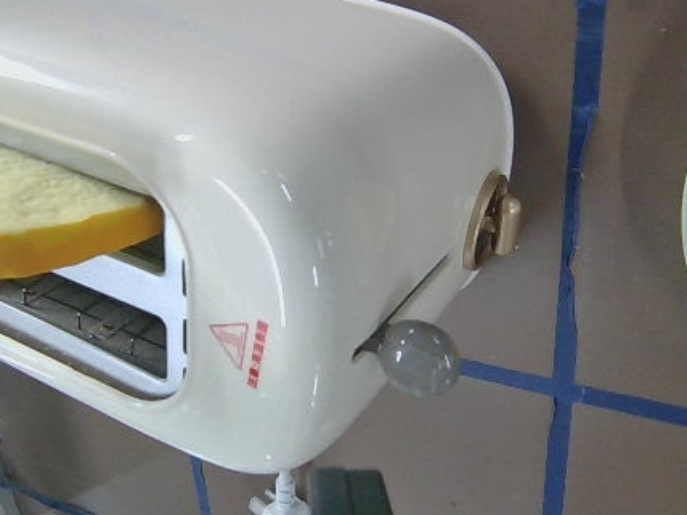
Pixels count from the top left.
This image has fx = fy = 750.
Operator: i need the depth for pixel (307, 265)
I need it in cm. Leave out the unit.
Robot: 19.6
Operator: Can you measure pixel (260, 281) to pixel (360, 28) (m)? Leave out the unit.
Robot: 0.127
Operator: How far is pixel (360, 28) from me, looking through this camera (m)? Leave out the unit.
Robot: 0.282
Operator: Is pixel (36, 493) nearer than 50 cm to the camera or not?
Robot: No
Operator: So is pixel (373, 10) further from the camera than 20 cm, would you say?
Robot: Yes
